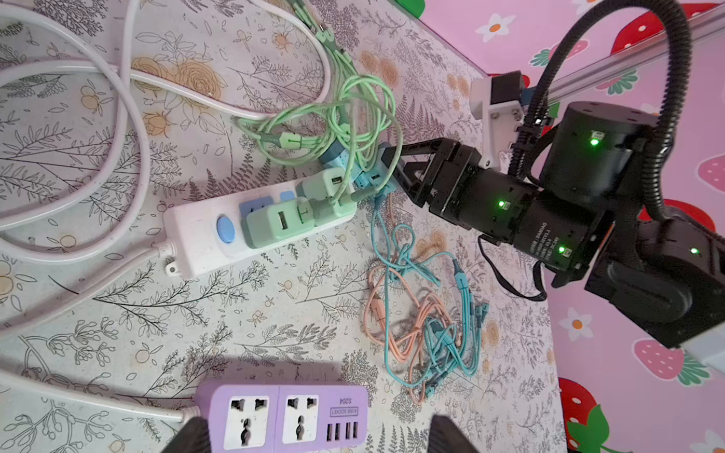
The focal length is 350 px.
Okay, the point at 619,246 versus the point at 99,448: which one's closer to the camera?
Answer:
point at 99,448
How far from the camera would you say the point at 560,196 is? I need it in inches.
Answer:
10.6
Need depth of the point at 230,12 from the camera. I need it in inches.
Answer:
12.9
